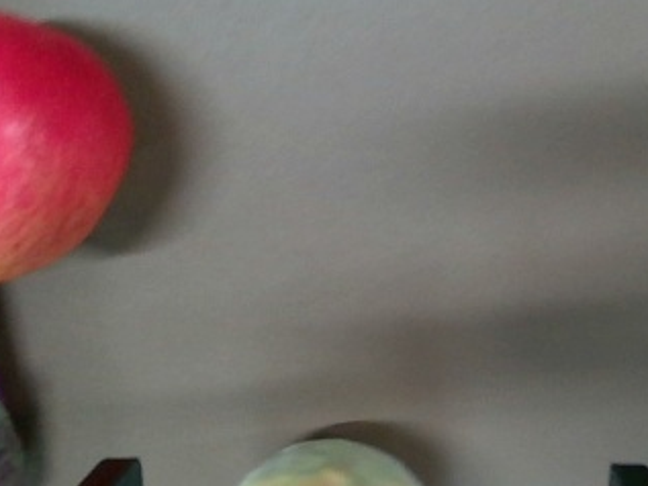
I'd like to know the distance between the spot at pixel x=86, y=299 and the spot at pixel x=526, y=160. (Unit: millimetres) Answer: Around 166 mm.
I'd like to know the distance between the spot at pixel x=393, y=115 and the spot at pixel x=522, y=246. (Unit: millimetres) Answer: Around 61 mm.
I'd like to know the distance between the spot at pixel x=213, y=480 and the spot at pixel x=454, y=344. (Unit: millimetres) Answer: Around 109 mm.
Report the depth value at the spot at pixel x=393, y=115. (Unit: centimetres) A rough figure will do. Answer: Around 26 cm.
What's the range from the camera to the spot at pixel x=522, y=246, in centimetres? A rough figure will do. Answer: Around 26 cm.
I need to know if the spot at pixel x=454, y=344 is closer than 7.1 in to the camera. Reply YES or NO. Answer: NO.
